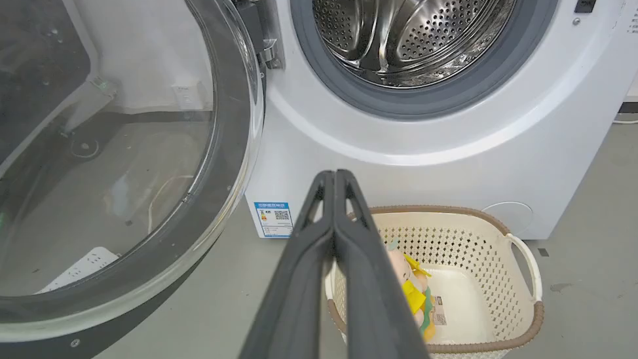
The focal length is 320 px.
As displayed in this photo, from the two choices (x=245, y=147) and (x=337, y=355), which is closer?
(x=245, y=147)

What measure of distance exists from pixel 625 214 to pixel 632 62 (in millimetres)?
492

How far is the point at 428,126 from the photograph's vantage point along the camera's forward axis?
1.634 ft

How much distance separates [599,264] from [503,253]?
281 millimetres

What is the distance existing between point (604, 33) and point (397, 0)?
45.2 cm

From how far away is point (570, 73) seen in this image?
0.410 metres

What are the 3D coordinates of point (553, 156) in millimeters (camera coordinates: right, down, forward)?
(381, -36, 487)

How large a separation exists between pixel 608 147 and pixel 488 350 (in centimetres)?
84.4

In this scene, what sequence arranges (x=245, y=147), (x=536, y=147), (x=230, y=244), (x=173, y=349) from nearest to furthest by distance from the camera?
(x=245, y=147), (x=536, y=147), (x=173, y=349), (x=230, y=244)

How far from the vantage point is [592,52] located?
38.1 cm

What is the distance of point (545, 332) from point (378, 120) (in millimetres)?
468

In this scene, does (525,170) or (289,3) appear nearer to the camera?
(289,3)

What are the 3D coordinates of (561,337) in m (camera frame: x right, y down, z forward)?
(0.413, 0.273, 0.519)

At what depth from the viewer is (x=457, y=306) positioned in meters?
0.578

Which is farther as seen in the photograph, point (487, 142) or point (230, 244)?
point (230, 244)

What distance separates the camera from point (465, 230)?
572 millimetres

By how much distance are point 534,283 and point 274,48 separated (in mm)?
484

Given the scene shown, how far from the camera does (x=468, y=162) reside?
51.4 cm

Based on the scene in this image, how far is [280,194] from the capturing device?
0.614 m

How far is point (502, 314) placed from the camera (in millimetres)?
500

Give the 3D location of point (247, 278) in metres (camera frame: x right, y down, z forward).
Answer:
(-0.146, 0.204, 0.682)

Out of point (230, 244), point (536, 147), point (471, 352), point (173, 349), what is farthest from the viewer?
point (230, 244)

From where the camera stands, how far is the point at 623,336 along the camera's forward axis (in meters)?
0.502
